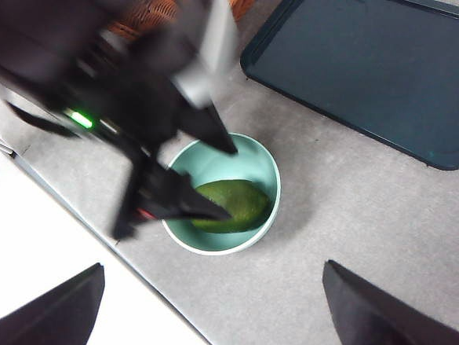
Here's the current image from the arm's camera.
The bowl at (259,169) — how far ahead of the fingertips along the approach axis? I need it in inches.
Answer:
9.4 inches.
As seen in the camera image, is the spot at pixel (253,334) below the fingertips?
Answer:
Yes.
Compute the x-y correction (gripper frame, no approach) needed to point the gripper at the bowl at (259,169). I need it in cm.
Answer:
4.6 centimeters right and 4.1 centimeters down.
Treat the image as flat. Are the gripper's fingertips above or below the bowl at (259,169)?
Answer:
Below.
